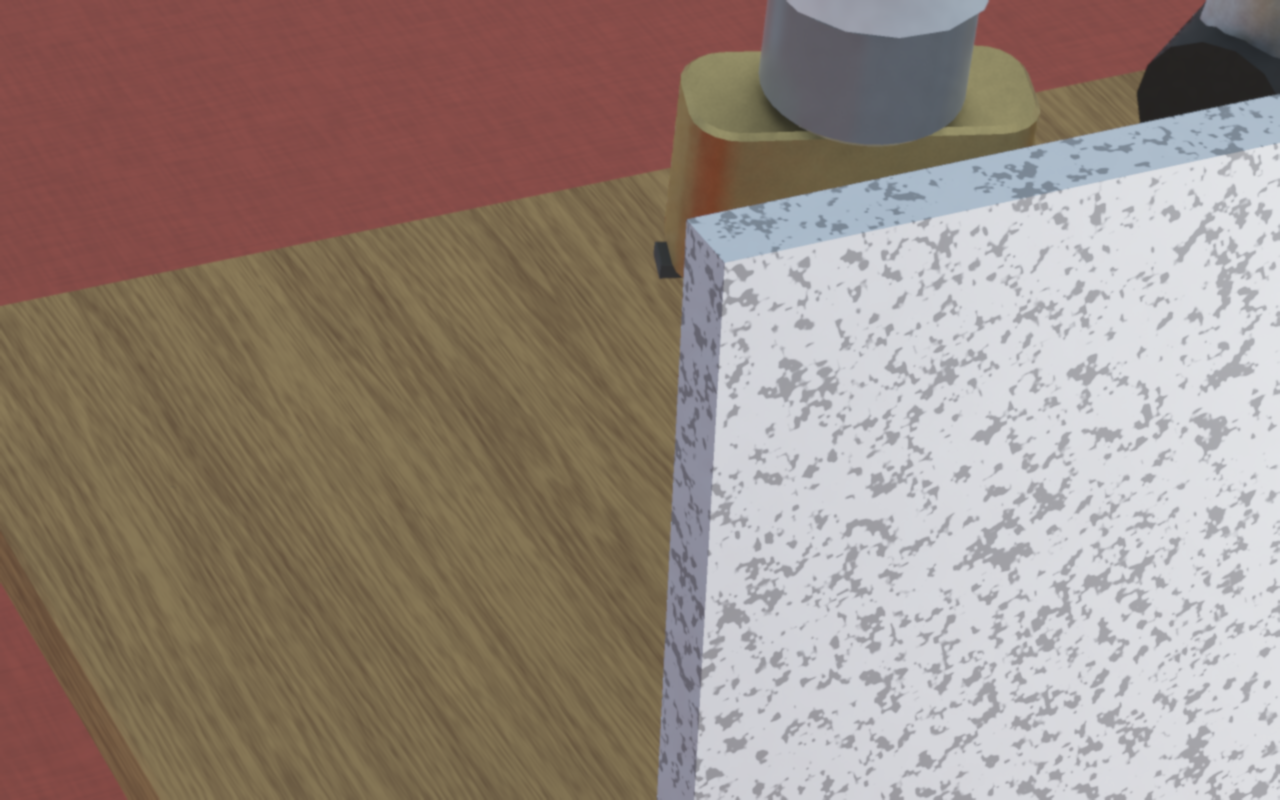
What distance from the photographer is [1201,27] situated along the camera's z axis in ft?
5.54

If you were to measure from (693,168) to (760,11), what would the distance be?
2.08 metres

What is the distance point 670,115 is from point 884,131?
1.96m

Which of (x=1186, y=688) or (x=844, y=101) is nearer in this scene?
(x=1186, y=688)

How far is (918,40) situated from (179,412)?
0.53 metres

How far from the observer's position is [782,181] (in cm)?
141.0

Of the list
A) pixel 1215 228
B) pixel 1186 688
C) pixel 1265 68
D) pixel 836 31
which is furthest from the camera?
pixel 1265 68

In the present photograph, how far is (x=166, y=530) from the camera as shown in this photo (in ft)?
5.74

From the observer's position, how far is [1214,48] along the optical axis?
1.67m

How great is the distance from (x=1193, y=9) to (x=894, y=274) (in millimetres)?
2478

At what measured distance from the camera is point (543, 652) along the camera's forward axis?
5.563 feet

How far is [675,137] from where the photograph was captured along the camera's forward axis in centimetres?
142.9

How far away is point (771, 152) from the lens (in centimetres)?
140.2

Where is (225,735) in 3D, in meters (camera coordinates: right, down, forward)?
(-0.147, 0.119, 1.648)

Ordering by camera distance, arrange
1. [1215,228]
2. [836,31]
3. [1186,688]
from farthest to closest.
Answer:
[836,31], [1186,688], [1215,228]

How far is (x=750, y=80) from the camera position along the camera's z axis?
141.8 cm

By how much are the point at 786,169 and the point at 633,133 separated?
1.92 m

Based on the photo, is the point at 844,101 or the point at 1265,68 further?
the point at 1265,68

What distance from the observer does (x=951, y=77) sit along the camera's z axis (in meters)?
1.39

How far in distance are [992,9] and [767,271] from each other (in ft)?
8.10

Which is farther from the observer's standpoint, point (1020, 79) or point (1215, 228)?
point (1020, 79)

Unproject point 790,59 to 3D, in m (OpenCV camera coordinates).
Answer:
(0.045, -0.101, 1.387)

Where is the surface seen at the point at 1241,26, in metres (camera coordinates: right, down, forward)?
(0.216, -0.134, 1.674)
